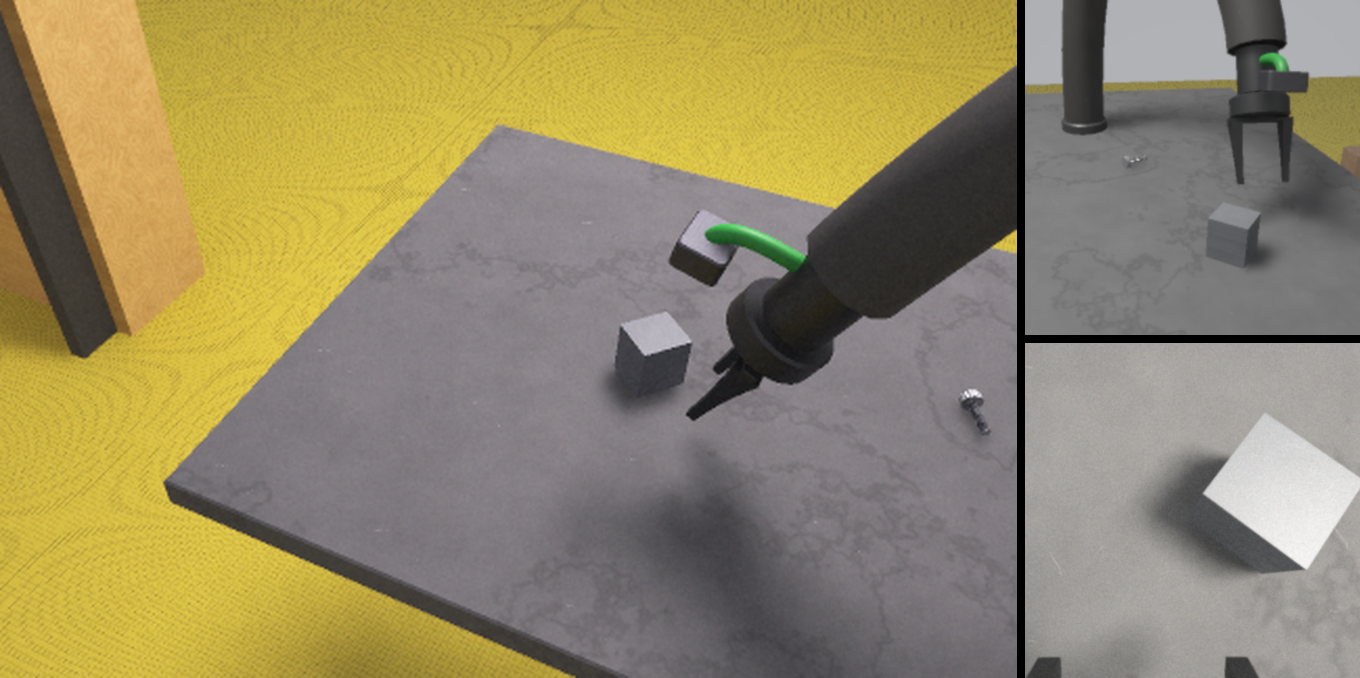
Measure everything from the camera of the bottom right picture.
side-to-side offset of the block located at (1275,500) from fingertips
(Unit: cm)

5.2 centimeters to the right, roughly.

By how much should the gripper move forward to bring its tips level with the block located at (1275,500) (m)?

About 0.032 meters.

